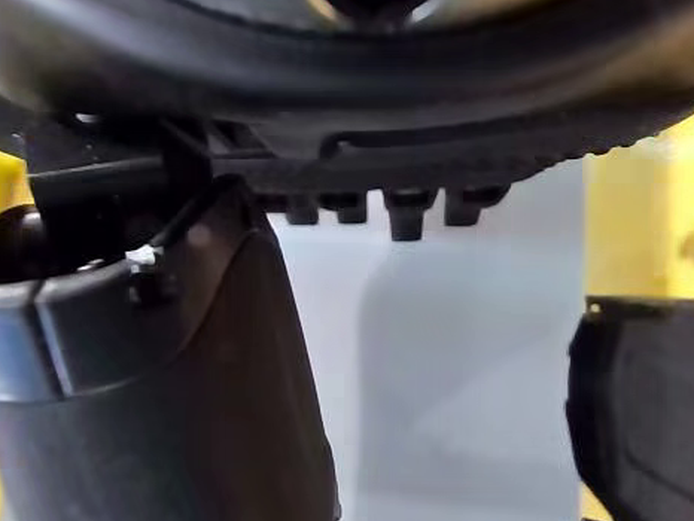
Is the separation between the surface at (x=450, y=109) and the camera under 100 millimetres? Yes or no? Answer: Yes.
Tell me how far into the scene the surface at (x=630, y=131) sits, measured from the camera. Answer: 75 millimetres.
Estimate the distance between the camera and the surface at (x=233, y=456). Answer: 64 millimetres.
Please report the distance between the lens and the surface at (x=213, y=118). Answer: 62 millimetres.
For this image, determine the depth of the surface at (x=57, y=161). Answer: 60 millimetres.
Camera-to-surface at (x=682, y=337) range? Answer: 135 millimetres.
